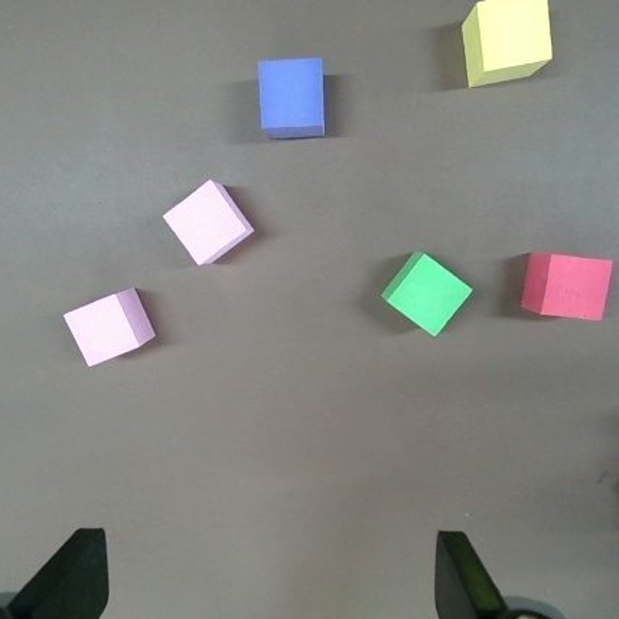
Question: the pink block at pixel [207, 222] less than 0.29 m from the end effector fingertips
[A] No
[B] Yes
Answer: [A]

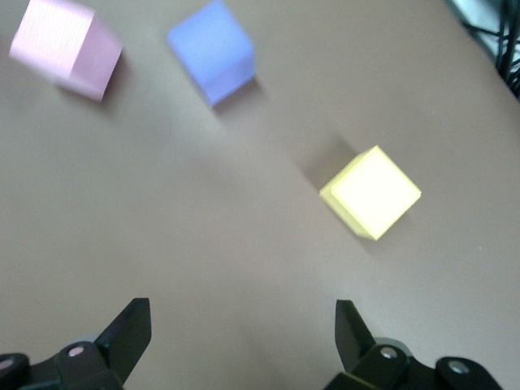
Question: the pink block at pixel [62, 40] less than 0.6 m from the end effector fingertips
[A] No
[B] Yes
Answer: [B]

